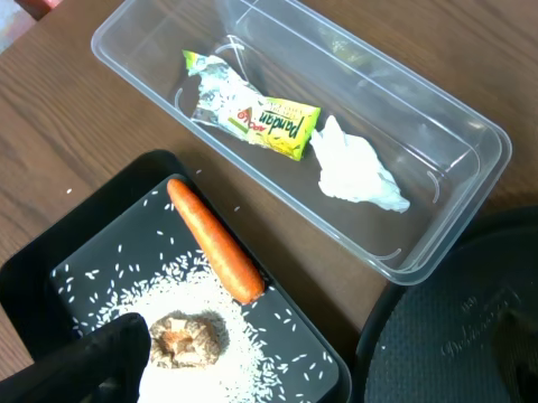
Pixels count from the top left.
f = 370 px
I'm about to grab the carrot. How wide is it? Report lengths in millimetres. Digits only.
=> 26
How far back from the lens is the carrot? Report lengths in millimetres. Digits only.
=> 311
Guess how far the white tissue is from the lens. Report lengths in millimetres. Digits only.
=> 314
